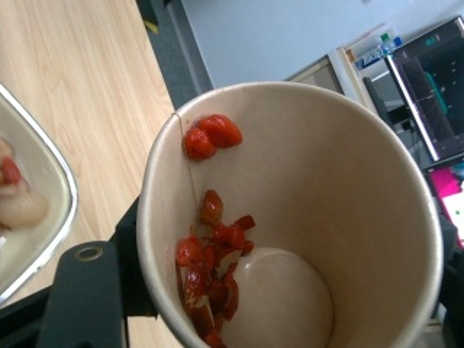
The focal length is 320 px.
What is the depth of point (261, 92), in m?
0.10
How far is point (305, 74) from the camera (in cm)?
144.9
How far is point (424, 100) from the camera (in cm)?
162.5
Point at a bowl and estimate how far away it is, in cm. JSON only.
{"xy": [337, 276], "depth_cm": 12.9}
